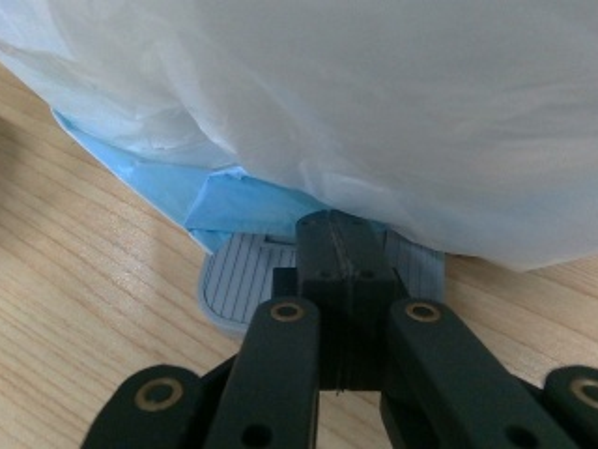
lens-to-point (75,101) distance: 9.6 cm.
nearer of point (113,260) and point (240,249): Point (240,249).
Distance (point (83,390), point (240,249)): 5.8 cm.
point (4,270) camera range: 13.4 cm.
distance point (367,315) to point (4,270): 12.5 cm.
depth order point (83,390) vs point (367,315) - farther: Point (83,390).
range to point (544,360): 10.9 cm.
